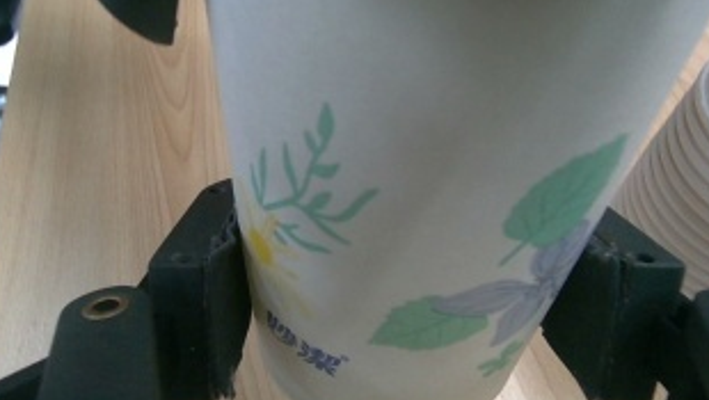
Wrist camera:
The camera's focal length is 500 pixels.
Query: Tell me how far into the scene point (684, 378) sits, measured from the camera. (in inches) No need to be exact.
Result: 3
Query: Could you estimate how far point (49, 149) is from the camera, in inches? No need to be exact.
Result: 10
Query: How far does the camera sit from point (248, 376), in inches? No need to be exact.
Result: 8
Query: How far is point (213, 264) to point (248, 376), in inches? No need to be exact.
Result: 5
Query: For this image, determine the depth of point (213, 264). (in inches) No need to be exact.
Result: 3
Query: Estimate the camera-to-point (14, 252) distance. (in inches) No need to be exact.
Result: 9
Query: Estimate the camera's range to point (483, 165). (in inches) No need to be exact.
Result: 2
